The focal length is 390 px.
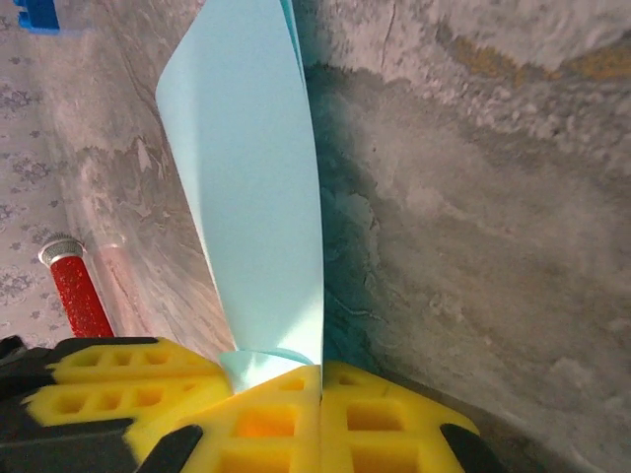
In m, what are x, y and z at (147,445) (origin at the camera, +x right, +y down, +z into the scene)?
(-0.053, 0.066, 0.120)

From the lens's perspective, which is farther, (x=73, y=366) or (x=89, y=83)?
(x=89, y=83)

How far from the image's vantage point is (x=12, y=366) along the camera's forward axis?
0.141 m

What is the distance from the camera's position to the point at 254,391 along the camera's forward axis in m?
0.076

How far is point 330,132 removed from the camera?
0.089 meters

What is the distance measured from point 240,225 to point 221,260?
0.025 meters

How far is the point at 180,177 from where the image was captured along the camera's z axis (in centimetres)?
16.9

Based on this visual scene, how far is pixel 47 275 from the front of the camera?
0.640 meters

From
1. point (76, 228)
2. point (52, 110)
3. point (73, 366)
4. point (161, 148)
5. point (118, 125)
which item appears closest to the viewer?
point (73, 366)

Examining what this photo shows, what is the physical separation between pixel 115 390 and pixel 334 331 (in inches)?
3.30

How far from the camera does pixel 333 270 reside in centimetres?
10.1

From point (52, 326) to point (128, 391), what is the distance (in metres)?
0.647

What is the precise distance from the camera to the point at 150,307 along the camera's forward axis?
28.7cm

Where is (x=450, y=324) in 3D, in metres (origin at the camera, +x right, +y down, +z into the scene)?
(0.026, 0.017, 0.075)

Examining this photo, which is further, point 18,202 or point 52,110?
point 18,202

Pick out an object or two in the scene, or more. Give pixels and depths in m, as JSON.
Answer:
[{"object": "thin light-blue folded paper sheet", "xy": [258, 197], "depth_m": 0.119}]

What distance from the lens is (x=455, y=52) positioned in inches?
2.44

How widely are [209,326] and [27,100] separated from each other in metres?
0.649
